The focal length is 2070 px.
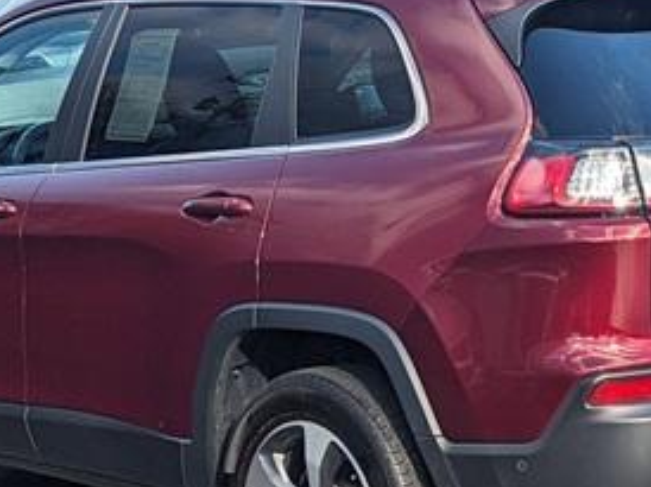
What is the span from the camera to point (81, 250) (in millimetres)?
5913

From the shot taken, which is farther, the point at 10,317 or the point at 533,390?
the point at 10,317

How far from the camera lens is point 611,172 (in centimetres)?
469

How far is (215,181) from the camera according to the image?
5536mm

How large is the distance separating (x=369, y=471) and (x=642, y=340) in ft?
2.64

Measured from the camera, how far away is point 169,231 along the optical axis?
562 centimetres

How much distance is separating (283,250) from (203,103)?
674 mm

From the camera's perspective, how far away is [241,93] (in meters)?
5.66

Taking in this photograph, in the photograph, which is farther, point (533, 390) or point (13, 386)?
point (13, 386)

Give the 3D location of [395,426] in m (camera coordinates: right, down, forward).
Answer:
(0.17, 0.45, 5.06)

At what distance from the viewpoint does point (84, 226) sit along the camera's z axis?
19.4 feet

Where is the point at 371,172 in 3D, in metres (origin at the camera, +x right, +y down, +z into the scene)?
(0.11, -0.18, 5.13)

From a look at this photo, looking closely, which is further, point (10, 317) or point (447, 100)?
point (10, 317)

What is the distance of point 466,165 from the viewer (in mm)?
4896

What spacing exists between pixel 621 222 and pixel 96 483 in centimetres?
207

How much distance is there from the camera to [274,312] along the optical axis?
208 inches

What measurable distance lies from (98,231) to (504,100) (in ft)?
4.73

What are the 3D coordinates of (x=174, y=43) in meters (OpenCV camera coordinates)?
(-0.43, -0.56, 5.91)

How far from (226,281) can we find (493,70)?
37.5 inches

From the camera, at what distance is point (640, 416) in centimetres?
462

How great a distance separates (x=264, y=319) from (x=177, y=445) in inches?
21.8
